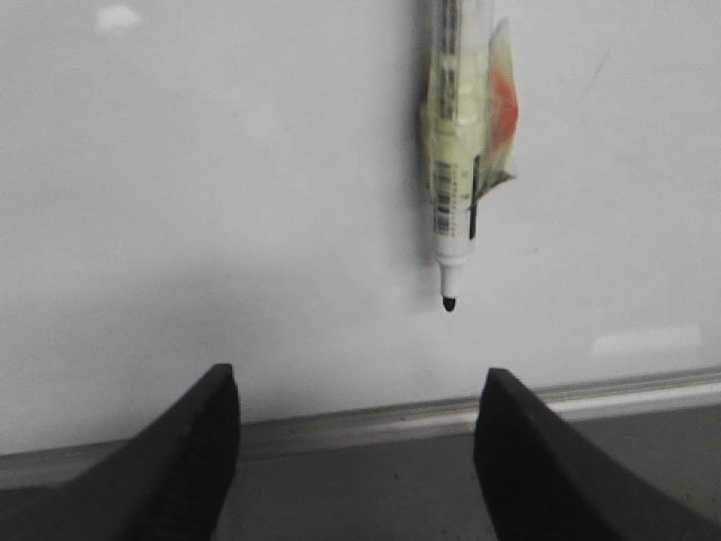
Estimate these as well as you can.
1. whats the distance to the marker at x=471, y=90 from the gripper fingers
8.7 cm
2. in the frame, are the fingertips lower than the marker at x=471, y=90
yes
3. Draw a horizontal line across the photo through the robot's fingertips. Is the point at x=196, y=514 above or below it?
below
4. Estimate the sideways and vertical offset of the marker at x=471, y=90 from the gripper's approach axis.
right: 3.1 cm, up: 5.9 cm
